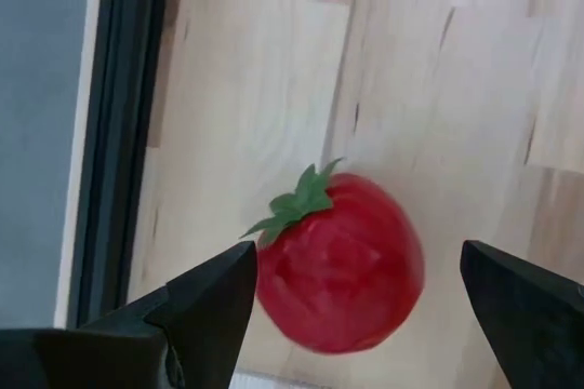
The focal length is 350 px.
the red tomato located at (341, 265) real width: 0.060 m
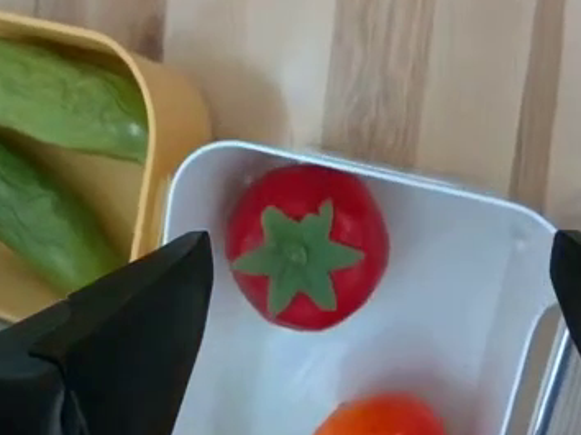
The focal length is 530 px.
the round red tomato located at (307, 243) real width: 0.061 m
